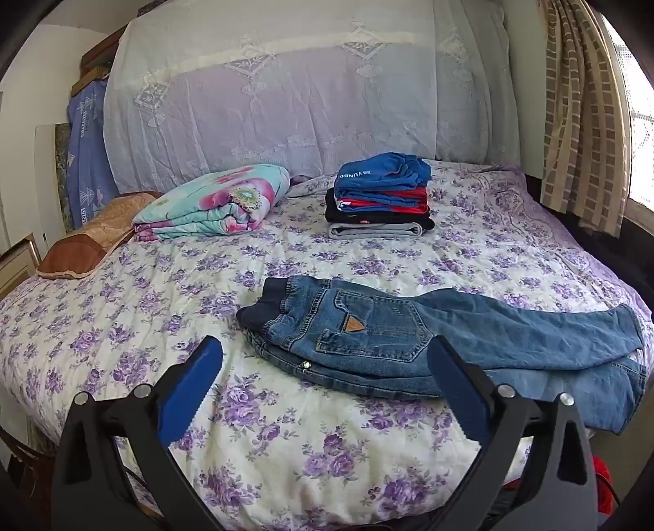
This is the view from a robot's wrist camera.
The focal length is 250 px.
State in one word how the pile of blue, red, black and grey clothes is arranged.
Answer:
Stacked
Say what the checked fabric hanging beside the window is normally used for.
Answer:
Blocking light and giving privacy
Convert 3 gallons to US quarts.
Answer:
Three gallons equal 12 US quarts.
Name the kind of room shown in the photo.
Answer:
A bedroom
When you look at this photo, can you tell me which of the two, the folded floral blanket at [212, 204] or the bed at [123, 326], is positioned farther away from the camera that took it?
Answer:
The folded floral blanket
